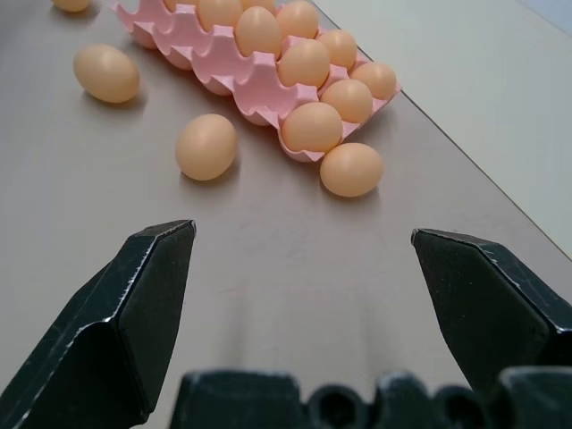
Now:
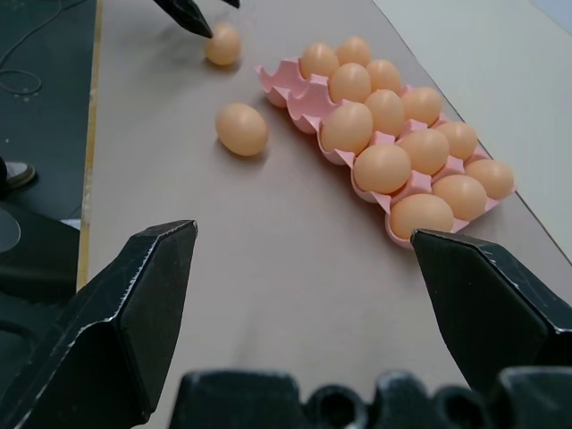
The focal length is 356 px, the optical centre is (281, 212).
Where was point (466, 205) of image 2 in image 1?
[352, 107]
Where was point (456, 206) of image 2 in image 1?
[342, 109]
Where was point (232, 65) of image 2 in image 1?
[86, 11]
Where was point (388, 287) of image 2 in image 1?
[294, 203]
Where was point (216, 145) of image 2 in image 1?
[84, 97]
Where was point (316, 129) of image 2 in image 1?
[190, 59]
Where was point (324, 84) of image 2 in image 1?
[192, 12]
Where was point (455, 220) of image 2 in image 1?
[344, 123]
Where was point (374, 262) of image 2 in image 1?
[277, 183]
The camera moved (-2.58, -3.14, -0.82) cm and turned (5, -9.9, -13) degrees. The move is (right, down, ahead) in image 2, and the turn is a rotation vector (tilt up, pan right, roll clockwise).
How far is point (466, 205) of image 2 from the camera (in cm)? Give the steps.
In image 1: (352, 107)
Lens distortion: small
Without the rotation = (352, 107) rotated by (-5, 9.9, 13) degrees = (436, 161)
Disparity in y = 161 - 205 = -44 px
Pixels from centre = 161 - 212 = -51 px
Depth = (focal length × move down - pixels from centre × move ahead) / disparity = (356 × (-3.14) - (-51) × (-0.82)) / (-44) = (-1117.84 - 41.82) / (-44) = -1159.66 / (-44) = 26.4 cm
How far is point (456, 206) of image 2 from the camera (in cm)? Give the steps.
In image 1: (342, 109)
Lens distortion: small
Without the rotation = (342, 109) rotated by (-5, 9.9, 13) degrees = (425, 161)
Disparity in y = 161 - 206 = -45 px
Pixels from centre = 161 - 212 = -51 px
Depth = (focal length × move down - pixels from centre × move ahead) / disparity = (356 × (-3.14) - (-51) × (-0.82)) / (-45) = (-1117.84 - 41.82) / (-45) = -1159.66 / (-45) = 25.8 cm
